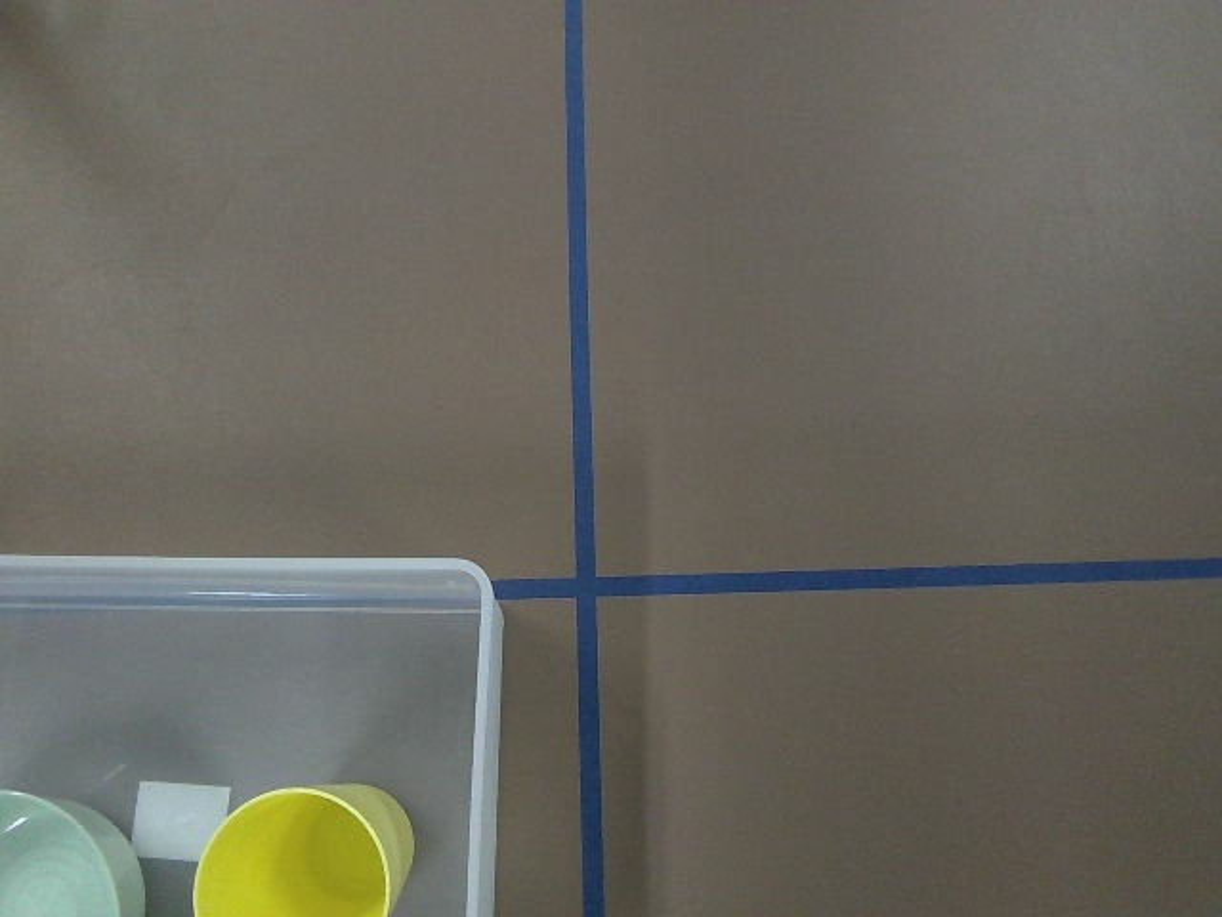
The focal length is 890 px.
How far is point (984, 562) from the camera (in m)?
0.447
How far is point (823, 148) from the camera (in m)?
0.495
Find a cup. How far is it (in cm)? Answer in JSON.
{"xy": [294, 866], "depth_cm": 41.2}
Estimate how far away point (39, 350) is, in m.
0.476
